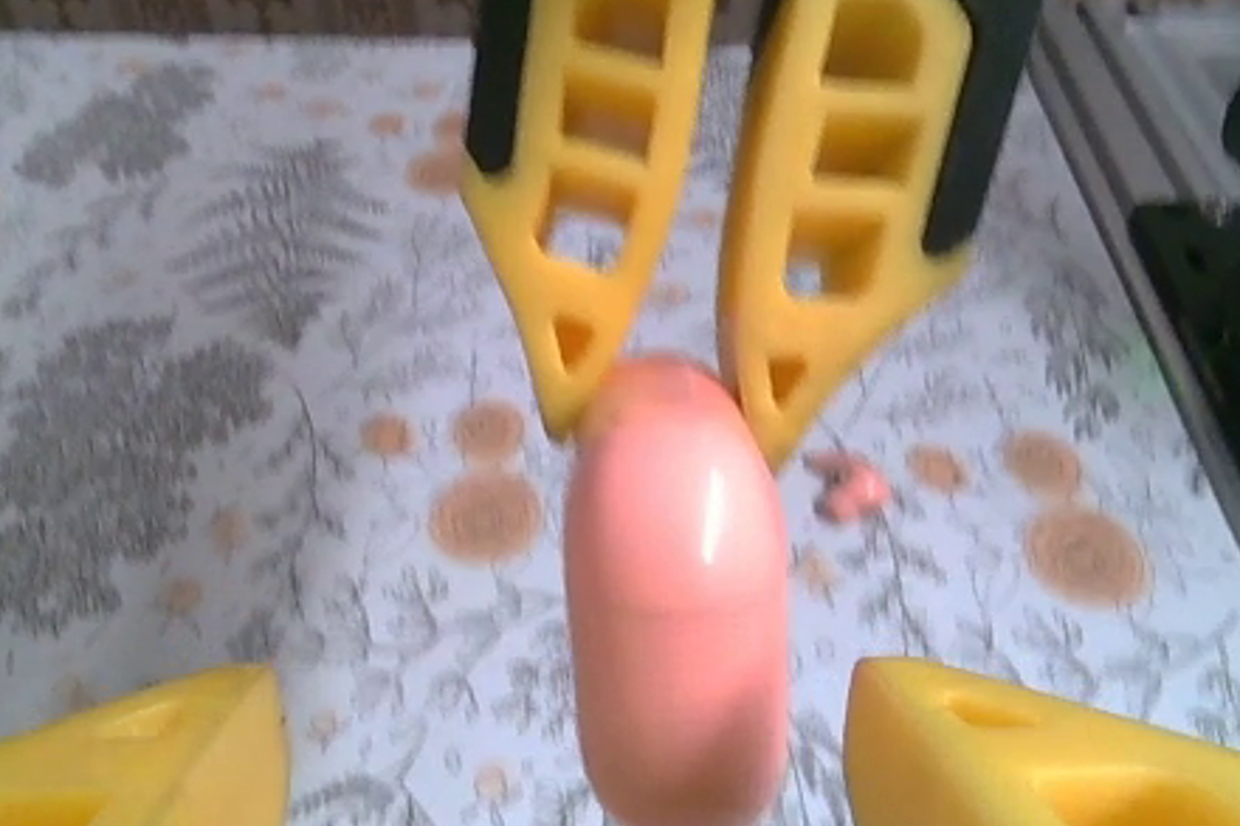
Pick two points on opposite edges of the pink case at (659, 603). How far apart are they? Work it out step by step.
Actual size ≈ 2.0 cm
Edges: (567, 603), (787, 603)
Size in the image = 787 - 567 = 220 px
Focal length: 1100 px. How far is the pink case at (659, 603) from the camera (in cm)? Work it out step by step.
Distance from the camera = focal length × actual size / size in the image = 1100 × 2.0 / 220 = 10.0 cm
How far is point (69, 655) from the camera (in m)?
0.349
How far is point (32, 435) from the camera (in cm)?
42.2
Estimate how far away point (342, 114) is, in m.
0.594
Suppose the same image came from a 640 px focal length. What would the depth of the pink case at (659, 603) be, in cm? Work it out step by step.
Distance from the camera = focal length × actual size / size in the image = 640 × 2.0 / 220 = 5.8 cm
